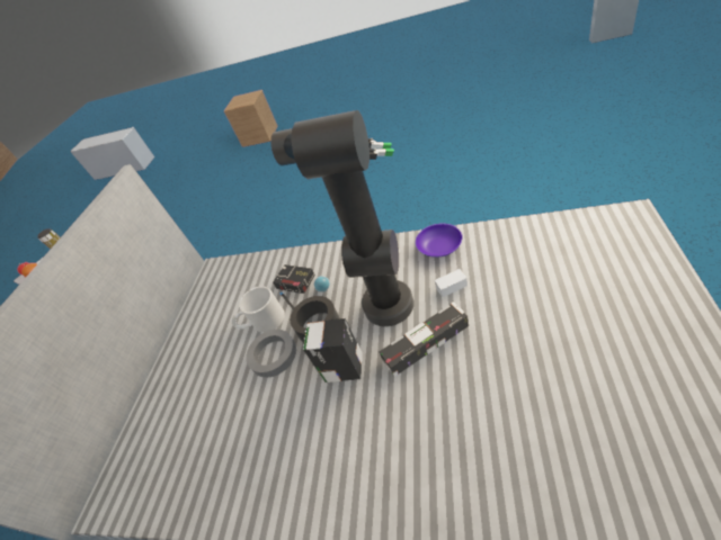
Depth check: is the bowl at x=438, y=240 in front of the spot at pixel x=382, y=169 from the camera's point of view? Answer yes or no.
yes
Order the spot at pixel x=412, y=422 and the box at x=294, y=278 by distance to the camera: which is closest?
the spot at pixel x=412, y=422
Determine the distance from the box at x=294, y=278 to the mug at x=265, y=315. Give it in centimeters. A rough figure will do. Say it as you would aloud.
fourteen centimetres
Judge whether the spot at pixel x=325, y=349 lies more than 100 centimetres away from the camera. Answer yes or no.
no
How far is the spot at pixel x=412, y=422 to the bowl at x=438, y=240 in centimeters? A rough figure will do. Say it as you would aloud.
forty-seven centimetres
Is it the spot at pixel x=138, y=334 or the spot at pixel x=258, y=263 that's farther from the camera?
the spot at pixel x=258, y=263
